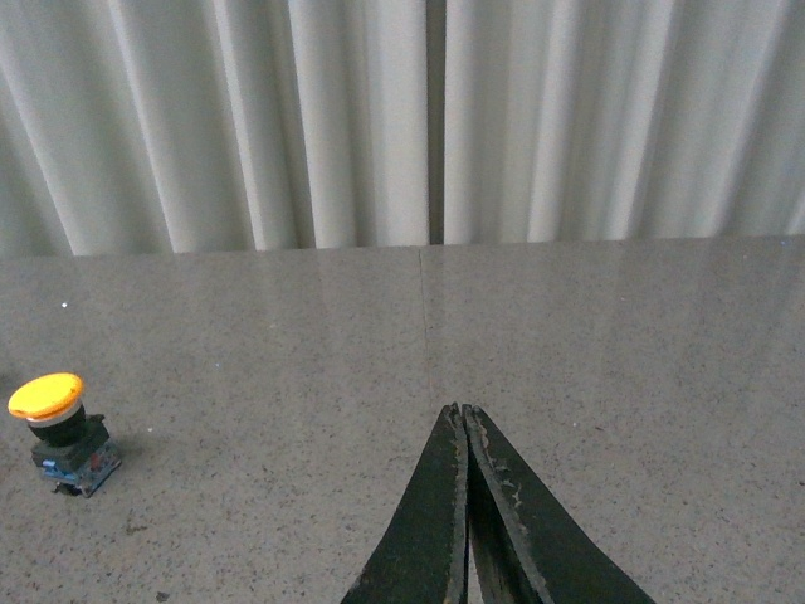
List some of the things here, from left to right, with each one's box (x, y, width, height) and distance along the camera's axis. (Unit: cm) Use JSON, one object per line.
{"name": "white curtain", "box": [0, 0, 805, 257], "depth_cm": 65.9}
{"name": "yellow and black device", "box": [9, 372, 112, 125], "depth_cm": 32.2}

